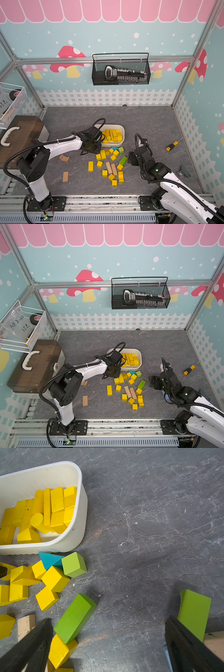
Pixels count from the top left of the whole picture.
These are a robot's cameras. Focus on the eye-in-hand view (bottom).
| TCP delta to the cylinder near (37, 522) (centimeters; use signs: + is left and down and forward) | (14.4, -3.1, 19.4) |
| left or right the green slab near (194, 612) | right |
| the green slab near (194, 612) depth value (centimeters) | 15.3 |
